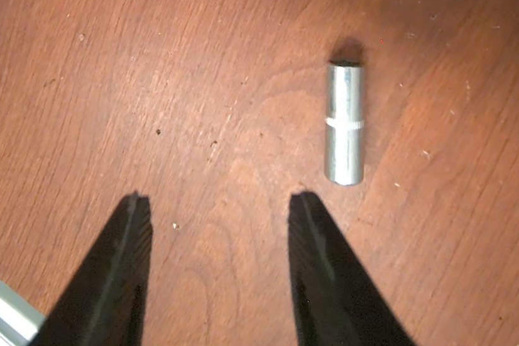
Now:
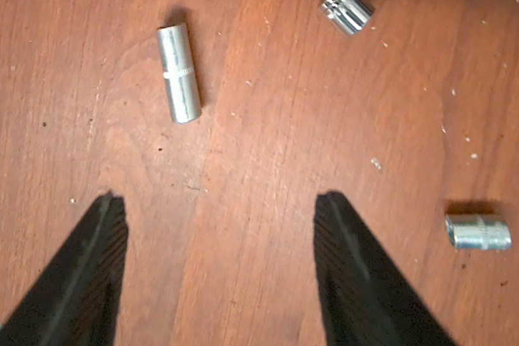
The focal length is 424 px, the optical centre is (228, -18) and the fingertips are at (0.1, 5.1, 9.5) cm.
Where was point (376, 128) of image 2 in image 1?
out of view
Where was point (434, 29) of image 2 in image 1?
out of view
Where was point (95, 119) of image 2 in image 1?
[221, 142]
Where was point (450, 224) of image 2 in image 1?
out of view
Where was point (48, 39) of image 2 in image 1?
[181, 36]
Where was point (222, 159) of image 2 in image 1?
[371, 233]
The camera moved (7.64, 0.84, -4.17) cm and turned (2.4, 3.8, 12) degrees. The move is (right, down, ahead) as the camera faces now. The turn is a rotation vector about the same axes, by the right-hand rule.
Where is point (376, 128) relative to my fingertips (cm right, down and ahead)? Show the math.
Match in image 1: out of view, so can't triangulate
Depth ≈ 21.8 cm
Right of the camera ≈ 7.6 cm
Down from the camera ≈ 7.0 cm
Offset = (right, down, depth) − fingertips = (7.6, 7.0, 21.8) − (0.1, 5.1, 9.5) = (7.5, 1.9, 12.3) cm
Between the fingers? no
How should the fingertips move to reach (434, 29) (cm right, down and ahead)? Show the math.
Match in image 1: out of view, so can't triangulate
Depth ≈ 21.2 cm
Right of the camera ≈ 10.4 cm
Down from the camera ≈ 2.2 cm
Offset = (right, down, depth) − fingertips = (10.4, 2.2, 21.2) − (0.1, 5.1, 9.5) = (10.3, -2.9, 11.7) cm
Between the fingers? no
